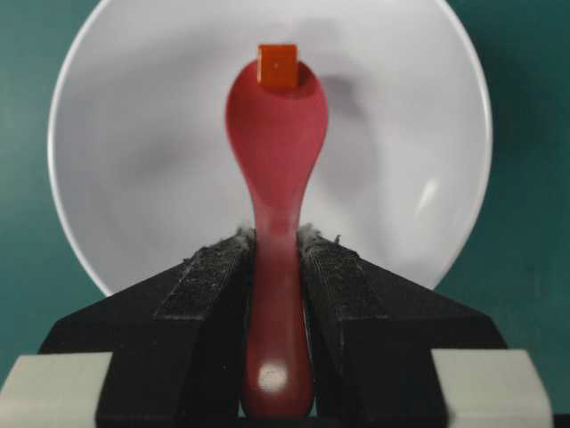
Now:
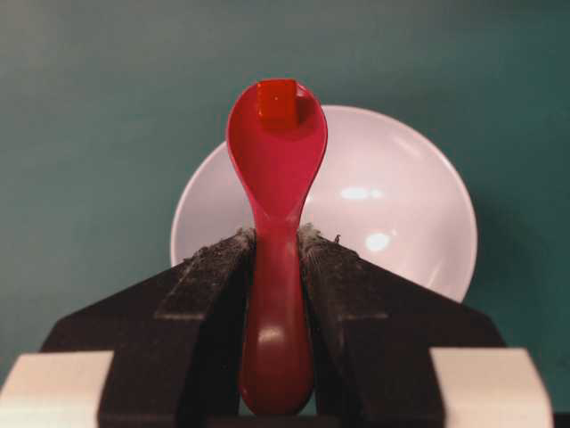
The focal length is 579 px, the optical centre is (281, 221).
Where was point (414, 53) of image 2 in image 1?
out of view
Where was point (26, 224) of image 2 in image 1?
out of view
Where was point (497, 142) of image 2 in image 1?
out of view
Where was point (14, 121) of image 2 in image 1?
out of view
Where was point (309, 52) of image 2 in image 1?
out of view
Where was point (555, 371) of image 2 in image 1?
[560, 299]
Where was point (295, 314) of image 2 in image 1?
moved
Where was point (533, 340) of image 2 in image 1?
[539, 259]
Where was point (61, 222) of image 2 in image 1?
out of view
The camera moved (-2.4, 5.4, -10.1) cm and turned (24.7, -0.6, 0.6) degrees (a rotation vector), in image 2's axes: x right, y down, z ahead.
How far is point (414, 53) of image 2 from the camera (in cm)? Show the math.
Same point in image 1: out of view, so can't triangulate
Depth ≈ 43.2 cm
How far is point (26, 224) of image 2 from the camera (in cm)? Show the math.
Same point in image 1: out of view, so can't triangulate
Depth ≈ 39.9 cm
